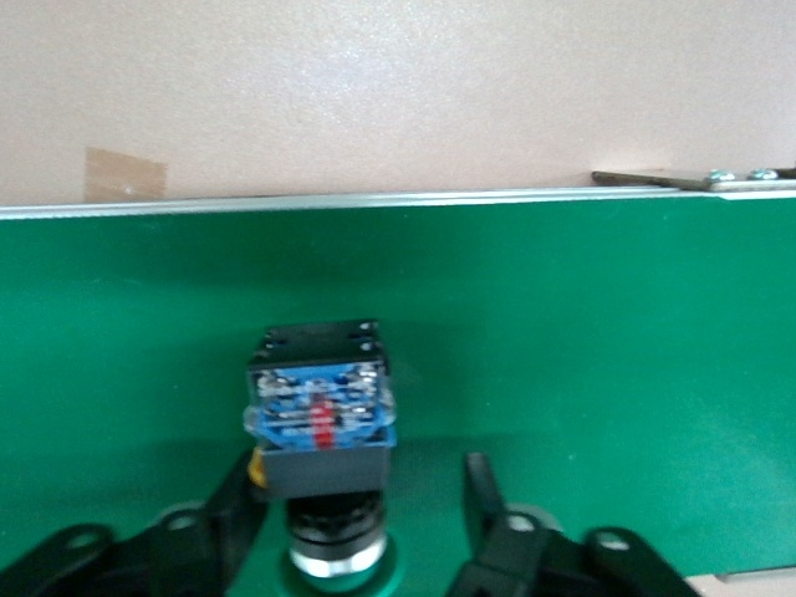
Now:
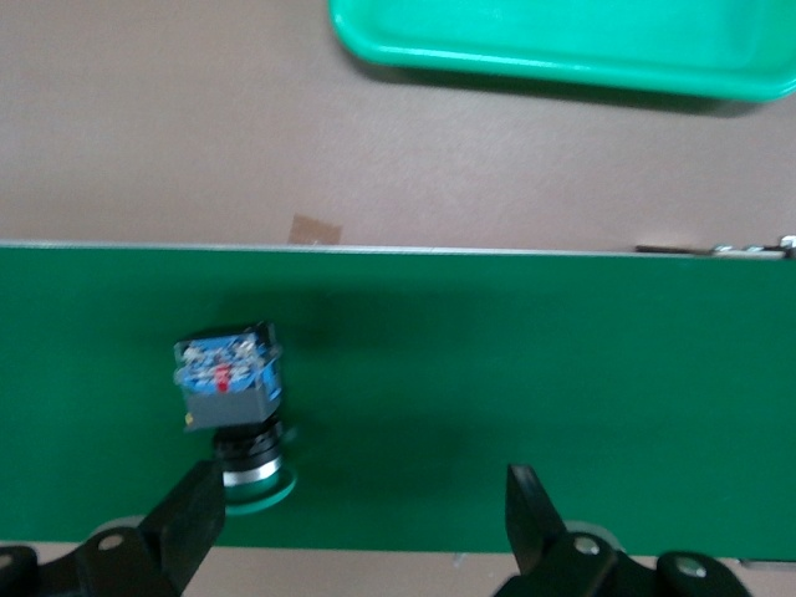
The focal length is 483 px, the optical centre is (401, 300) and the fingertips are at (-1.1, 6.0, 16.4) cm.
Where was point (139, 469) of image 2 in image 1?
out of view
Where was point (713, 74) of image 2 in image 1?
out of view
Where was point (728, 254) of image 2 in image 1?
[732, 187]
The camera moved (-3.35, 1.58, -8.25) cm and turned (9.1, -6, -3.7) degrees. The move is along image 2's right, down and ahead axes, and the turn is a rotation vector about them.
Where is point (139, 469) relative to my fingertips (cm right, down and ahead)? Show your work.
Same point in image 1: out of view, so can't triangulate
Depth ≈ 23.0 cm
Right of the camera = (x - centre x) · depth / focal length = (139 - 401) · 23.0 / 483 = -12.5 cm
Down from the camera = (y - centre y) · depth / focal length = (469 - 300) · 23.0 / 483 = 8.0 cm
Offset = (right, down, depth) - fingertips = (-12.5, 8.0, 23.0) - (-1.1, 6.0, 16.4) = (-11.4, 2.0, 6.6) cm
If I closed now, would that point be between the fingertips? no
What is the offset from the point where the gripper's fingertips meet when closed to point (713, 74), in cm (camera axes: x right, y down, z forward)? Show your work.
Same point in image 1: out of view, so can't triangulate
Depth ≈ 24.9 cm
Right of the camera ≈ 16.3 cm
Down from the camera ≈ -11.8 cm
Offset = (right, down, depth) - fingertips = (16.3, -11.8, 24.9) - (-1.1, 6.0, 16.4) = (17.4, -17.8, 8.5) cm
If I closed now, would that point be between the fingertips? no
